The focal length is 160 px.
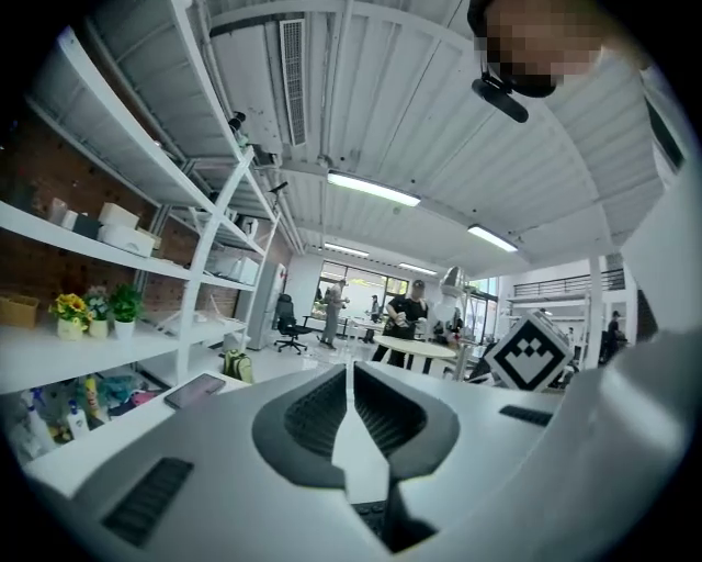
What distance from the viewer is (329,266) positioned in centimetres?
467.0

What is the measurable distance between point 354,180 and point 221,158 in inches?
55.53

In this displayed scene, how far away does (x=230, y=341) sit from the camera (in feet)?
5.382

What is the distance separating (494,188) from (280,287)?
389.9cm

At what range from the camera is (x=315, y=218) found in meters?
3.871

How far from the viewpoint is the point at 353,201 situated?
294.2 centimetres

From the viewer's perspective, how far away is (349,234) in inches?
167.57

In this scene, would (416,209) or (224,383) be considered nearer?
(224,383)

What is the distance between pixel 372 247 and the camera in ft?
14.512

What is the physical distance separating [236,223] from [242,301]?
1.580m

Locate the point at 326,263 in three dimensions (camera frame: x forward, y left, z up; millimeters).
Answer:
(4714, 757, 508)

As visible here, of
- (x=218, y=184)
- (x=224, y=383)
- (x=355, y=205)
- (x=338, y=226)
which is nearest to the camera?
(x=224, y=383)

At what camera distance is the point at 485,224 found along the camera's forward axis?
253.1 centimetres

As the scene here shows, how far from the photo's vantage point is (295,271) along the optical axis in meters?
4.773

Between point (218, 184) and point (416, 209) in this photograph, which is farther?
point (416, 209)

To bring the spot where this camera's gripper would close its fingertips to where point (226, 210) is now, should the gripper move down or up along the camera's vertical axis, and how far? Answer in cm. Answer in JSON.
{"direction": "up", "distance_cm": 69.9}

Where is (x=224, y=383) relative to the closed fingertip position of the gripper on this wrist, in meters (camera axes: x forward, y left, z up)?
(0.225, 0.350, -0.219)

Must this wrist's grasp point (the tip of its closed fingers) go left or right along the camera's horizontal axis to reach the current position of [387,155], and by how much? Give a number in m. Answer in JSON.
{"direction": "right", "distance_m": 0.437}

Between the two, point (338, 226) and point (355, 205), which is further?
point (338, 226)

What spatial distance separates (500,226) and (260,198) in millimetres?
3802

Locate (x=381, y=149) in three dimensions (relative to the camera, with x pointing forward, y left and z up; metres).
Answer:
(1.720, -0.353, 1.633)

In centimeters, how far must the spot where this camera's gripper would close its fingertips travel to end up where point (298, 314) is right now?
482.2

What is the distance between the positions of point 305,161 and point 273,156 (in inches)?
22.61

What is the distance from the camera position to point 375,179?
2258 mm

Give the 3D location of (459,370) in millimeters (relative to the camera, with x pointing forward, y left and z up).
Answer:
(376, -291, -243)

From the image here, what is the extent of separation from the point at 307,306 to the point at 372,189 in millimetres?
3652

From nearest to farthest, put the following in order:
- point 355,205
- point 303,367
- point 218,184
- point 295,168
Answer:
point 218,184 < point 295,168 < point 303,367 < point 355,205
